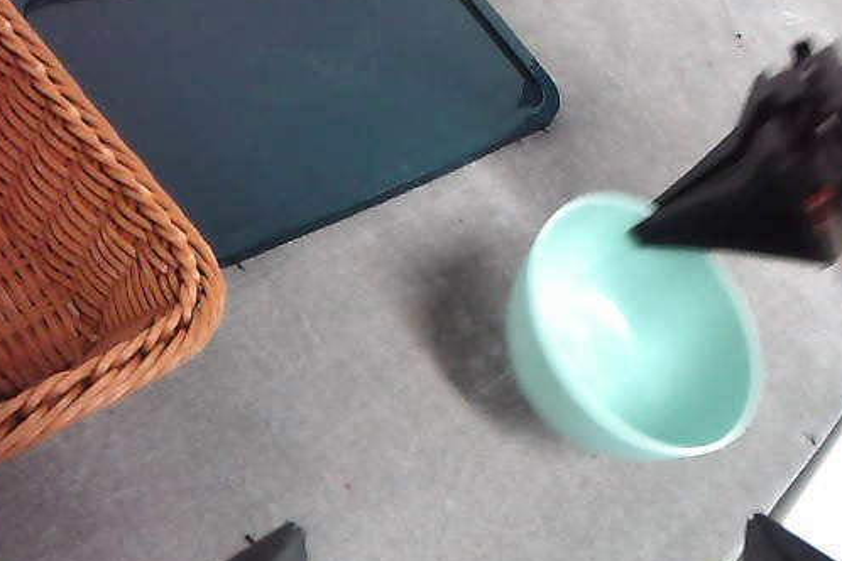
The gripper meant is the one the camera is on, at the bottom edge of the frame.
After going 20 inches forward, am I still short of the dark tray @ (298, 85)? (Y/N) N
vertical offset of the dark tray @ (298, 85) from the tool axis in the tool frame? up 2.5 inches
Should the jaws be shifted right to match up with the dark tray @ (298, 85)? (Y/N) N
